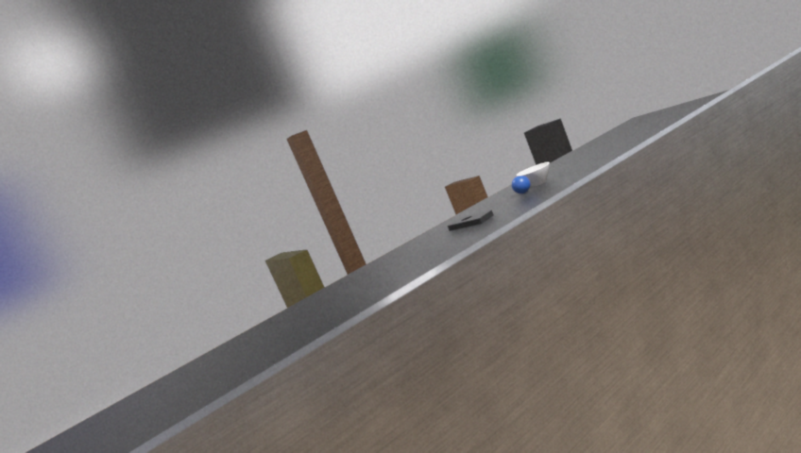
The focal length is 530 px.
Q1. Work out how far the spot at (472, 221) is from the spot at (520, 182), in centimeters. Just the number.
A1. 18.1

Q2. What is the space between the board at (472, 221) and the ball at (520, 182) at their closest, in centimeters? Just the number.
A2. 12.3

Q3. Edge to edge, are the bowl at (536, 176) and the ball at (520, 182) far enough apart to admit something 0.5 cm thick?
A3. Yes

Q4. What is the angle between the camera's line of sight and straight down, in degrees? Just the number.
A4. 82

